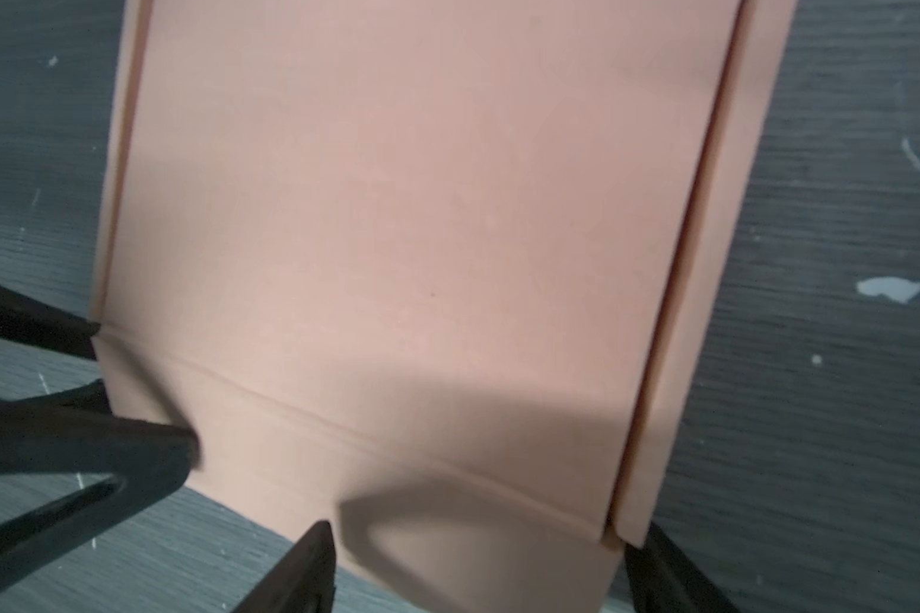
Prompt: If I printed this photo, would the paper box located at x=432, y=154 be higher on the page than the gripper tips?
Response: Yes.

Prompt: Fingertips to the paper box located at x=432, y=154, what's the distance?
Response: About 0.083m from the paper box located at x=432, y=154.

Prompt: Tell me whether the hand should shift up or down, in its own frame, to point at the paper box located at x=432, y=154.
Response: Move up.

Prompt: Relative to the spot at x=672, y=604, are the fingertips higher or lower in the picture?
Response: In the picture, the fingertips appear higher than the spot at x=672, y=604.

